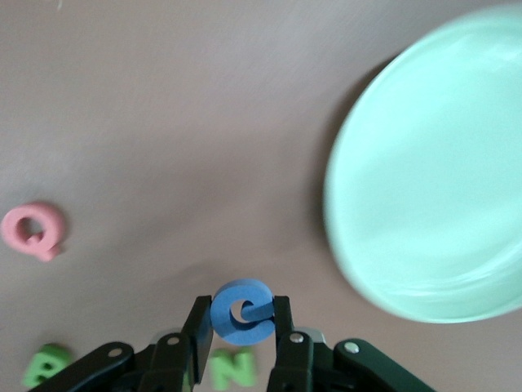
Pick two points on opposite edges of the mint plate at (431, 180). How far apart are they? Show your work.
Physical size ~ 18.5 cm
Edges: (422, 37), (422, 322)
Size in the image = 322 - 37 = 285 px
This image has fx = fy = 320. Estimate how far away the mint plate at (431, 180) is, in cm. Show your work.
Depth = focal length * physical size / size in the image = 320 * 18.5 / 285 = 20.8 cm
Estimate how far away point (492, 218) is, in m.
0.231
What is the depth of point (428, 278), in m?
0.236
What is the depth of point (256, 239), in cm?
22.2
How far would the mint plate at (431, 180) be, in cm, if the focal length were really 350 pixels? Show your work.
Depth = focal length * physical size / size in the image = 350 * 18.5 / 285 = 22.7 cm
